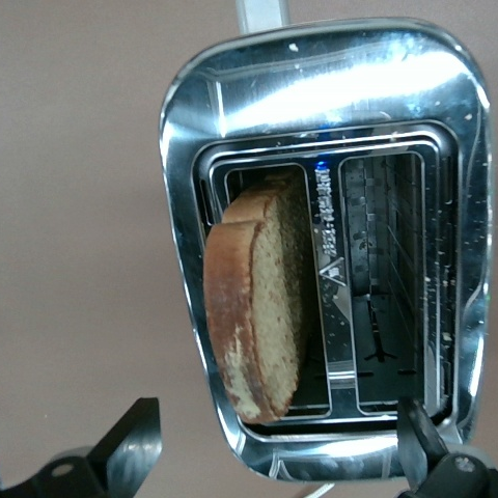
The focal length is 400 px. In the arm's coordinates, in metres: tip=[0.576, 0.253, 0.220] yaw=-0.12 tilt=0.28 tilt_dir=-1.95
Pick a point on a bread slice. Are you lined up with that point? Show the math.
Bread slice: at (258, 275)
Spot straight below the gripper: (289, 355)
Offset right in the image: about -0.009 m
Offset up in the image: about 0.050 m
Image right, in the arm's axes = (cos(yaw), sin(yaw)) = (cos(-0.12), sin(-0.12)) = (0.993, -0.120)
Image up, in the arm's axes = (-sin(yaw), cos(yaw)) = (0.120, 0.993)
Move = offset right * image right + offset up * image up = -0.009 * (0.993, -0.120) + 0.050 * (0.120, 0.993) = (-0.003, 0.051) m
Target = tip + move = (0.576, 0.253) + (-0.003, 0.051) = (0.573, 0.304) m
Length of the move = sqrt((-0.003)^2 + 0.051^2) = 0.051 m
Lined up (within 0.02 m)? 0.051 >= 0.02, so no
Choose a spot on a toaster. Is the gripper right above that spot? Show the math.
Toaster: at (367, 104)
Spot straight below the gripper: (289, 355)
Offset right in the image: about 0.036 m
Offset up in the image: about 0.114 m
Image right, in the arm's axes = (cos(yaw), sin(yaw)) = (cos(-0.12), sin(-0.12)) = (0.993, -0.120)
Image up, in the arm's axes = (-sin(yaw), cos(yaw)) = (0.120, 0.993)
Move = offset right * image right + offset up * image up = 0.036 * (0.993, -0.120) + 0.114 * (0.120, 0.993) = (0.049, 0.109) m
Target = tip + move = (0.576, 0.253) + (0.049, 0.109) = (0.625, 0.362) m
Length of the move = sqrt(0.049^2 + 0.109^2) = 0.120 m
Lined up (within 0.02 m)? 0.120 >= 0.02, so no
